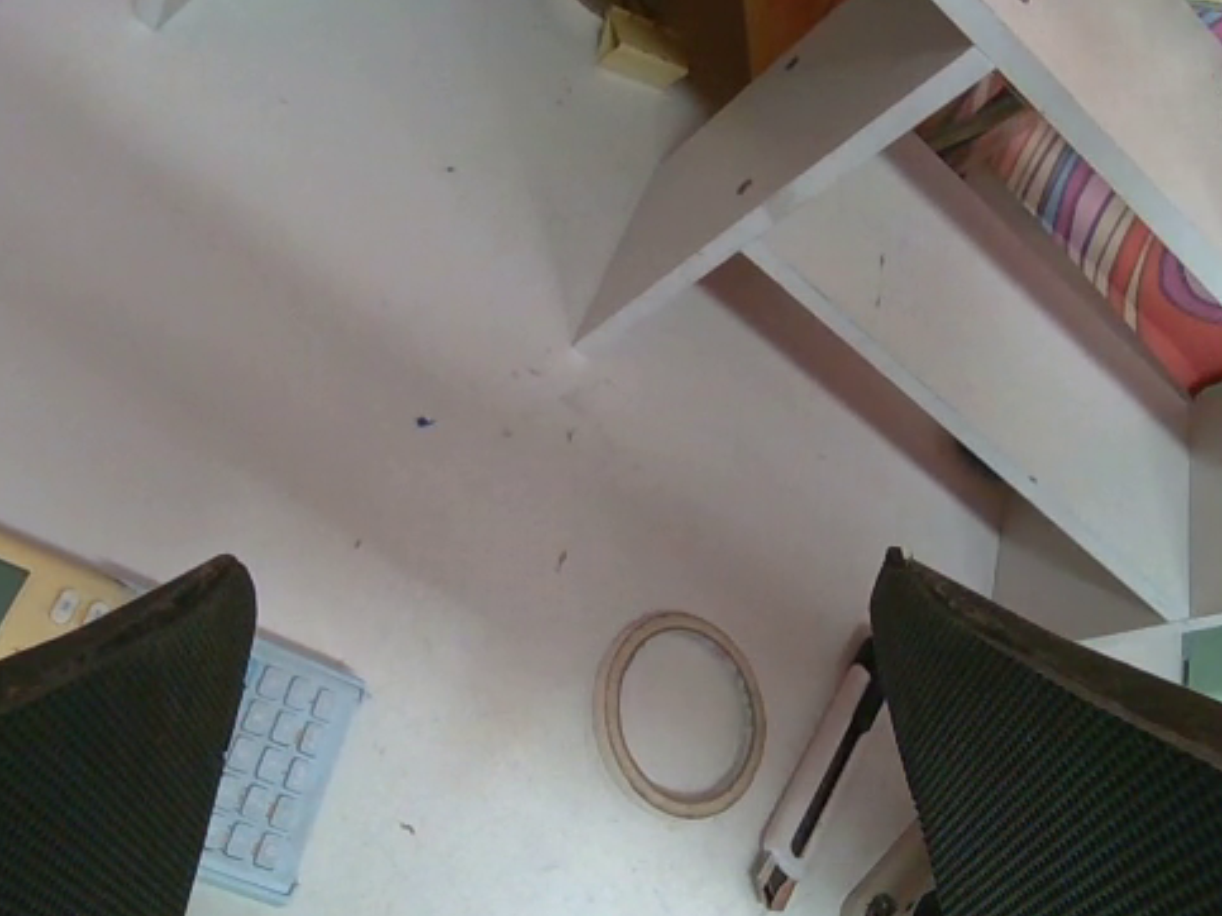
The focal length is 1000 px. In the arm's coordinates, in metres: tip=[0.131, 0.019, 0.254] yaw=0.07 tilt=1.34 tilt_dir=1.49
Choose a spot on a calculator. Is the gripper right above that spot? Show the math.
Calculator: at (299, 699)
Going straight down, the gripper lands at: (176, 754)
Offset right in the image ≈ 0.035 m
Offset up in the image ≈ 0.020 m
Image right, in the arm's axes = (cos(yaw), sin(yaw)) = (cos(0.07), sin(0.07)) = (0.998, 0.070)
Image up, in the arm's axes = (-sin(yaw), cos(yaw)) = (-0.070, 0.998)
Move = offset right × image right + offset up × image up = 0.035 × (0.998, 0.070) + 0.020 × (-0.070, 0.998) = (0.034, 0.022) m
New position = tip + move = (0.131, 0.019) + (0.034, 0.022) = (0.165, 0.041) m
Length of the move = √(0.034² + 0.022²) = 0.040 m
Lined up (within 0.02 m)? 0.040 ≥ 0.02, so no
